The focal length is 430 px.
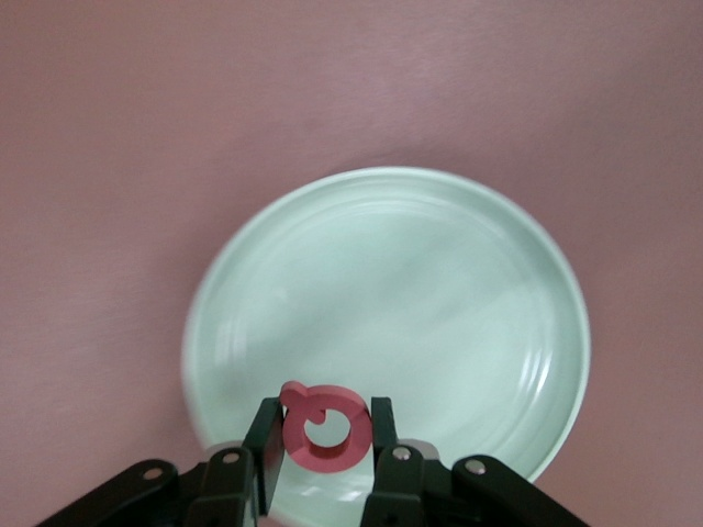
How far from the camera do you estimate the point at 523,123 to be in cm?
21.0

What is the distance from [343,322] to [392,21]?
0.150 meters

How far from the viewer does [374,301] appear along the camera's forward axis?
0.733 ft

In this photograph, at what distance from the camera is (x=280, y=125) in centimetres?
20.9

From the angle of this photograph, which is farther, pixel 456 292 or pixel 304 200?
pixel 456 292

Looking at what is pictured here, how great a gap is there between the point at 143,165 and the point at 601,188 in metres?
0.233

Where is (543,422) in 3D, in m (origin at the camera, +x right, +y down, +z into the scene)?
(0.100, 0.083, 0.224)

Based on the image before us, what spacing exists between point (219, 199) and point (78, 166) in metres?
0.071

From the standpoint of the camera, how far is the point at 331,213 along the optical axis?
208 millimetres

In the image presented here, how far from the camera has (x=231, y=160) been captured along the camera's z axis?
212mm

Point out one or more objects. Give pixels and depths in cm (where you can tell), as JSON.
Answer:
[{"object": "red letter", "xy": [326, 429]}, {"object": "green plate", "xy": [461, 298], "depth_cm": 22.4}]

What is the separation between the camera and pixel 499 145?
0.212 m

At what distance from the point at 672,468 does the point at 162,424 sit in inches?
11.89

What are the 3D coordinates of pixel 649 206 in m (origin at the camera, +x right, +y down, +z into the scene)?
(0.154, -0.030, 0.220)

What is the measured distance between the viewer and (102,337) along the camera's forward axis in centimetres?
23.0

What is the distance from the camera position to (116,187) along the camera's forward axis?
213 millimetres
